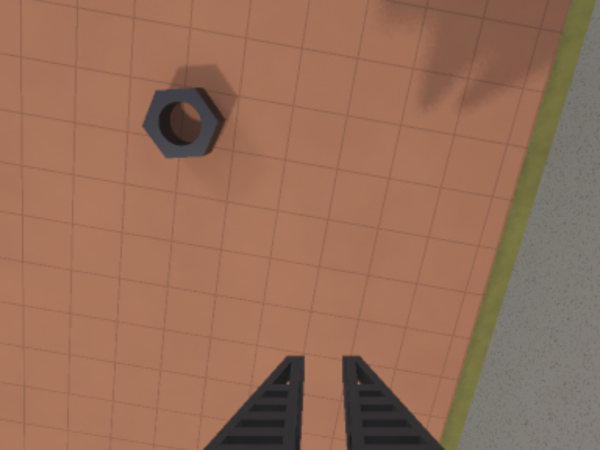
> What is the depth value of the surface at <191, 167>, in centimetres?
~25.5 cm
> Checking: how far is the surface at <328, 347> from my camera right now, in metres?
~0.278 m
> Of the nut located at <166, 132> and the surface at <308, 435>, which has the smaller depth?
the nut located at <166, 132>
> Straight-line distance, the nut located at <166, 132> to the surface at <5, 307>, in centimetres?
~14.8 cm
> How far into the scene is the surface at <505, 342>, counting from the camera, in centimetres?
~97.8 cm
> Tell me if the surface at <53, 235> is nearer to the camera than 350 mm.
yes
